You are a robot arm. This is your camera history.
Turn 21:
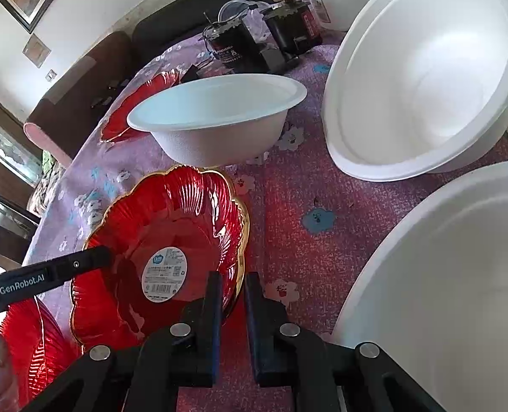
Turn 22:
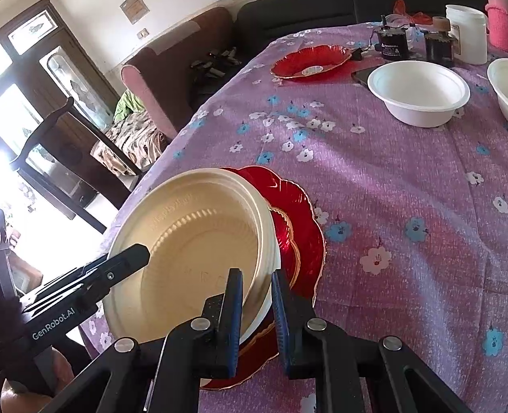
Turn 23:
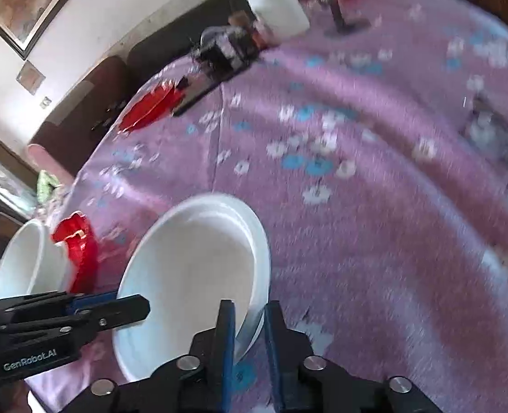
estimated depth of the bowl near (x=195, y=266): 190 millimeters
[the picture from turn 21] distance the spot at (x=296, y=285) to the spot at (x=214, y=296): 54 millimeters
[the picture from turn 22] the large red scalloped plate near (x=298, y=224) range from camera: 188 millimeters
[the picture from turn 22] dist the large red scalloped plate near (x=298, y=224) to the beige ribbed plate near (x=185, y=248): 97 millimeters
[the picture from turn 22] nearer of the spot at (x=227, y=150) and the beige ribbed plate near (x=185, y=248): the beige ribbed plate near (x=185, y=248)
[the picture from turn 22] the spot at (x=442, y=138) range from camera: 214 millimeters
